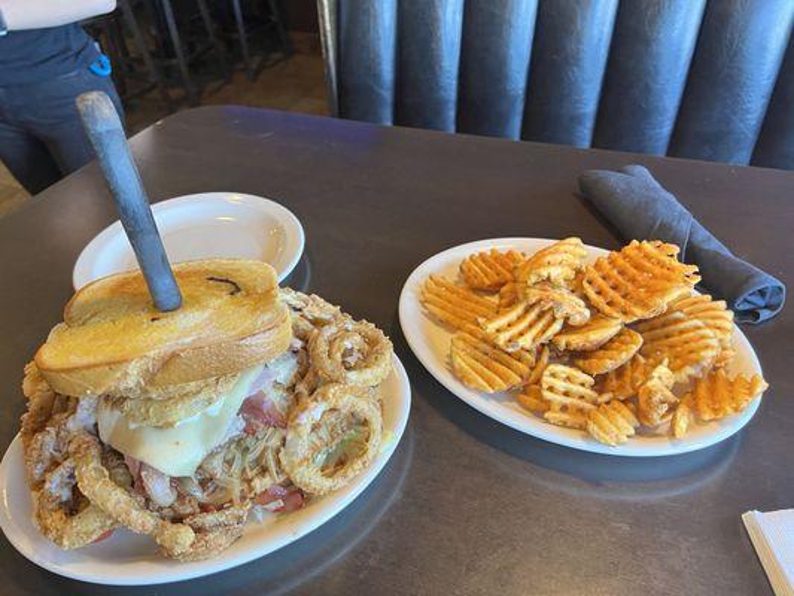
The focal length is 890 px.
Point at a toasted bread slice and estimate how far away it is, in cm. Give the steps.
Position in the image: (167, 340)
Edge pixels: (36, 358), (280, 304)
Size in pixels = √((280 − 36)² + (358 − 304)²) = 250 px
True size ≈ 14.1 cm
Depth = focal length × true size / size in pixels = 890 × 14.1 / 250 = 50.2 cm
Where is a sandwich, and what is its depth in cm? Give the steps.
Position in the image: (197, 409)
Edge pixels: (24, 450), (391, 358)
Size in pixels = √((391 − 24)² + (450 − 358)²) = 378 px
True size ≈ 21.8 cm
Depth = focal length × true size / size in pixels = 890 × 21.8 / 378 = 51.3 cm
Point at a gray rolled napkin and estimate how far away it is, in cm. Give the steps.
Position in the image: (684, 231)
Edge pixels: (589, 170), (778, 312)
Size in pixels = √((778 − 589)² + (312 − 170)²) = 236 px
True size ≈ 19.5 cm
Depth = focal length × true size / size in pixels = 890 × 19.5 / 236 = 73.5 cm
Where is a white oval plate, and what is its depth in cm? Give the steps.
Position in the image: (507, 406)
Edge pixels: (399, 307), (724, 438)
Size in pixels = √((724 − 399)² + (438 − 307)²) = 350 px
True size ≈ 23.6 cm
Depth = focal length × true size / size in pixels = 890 × 23.6 / 350 = 60.0 cm
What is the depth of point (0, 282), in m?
0.755
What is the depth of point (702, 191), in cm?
82.1
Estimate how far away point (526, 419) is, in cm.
56.6
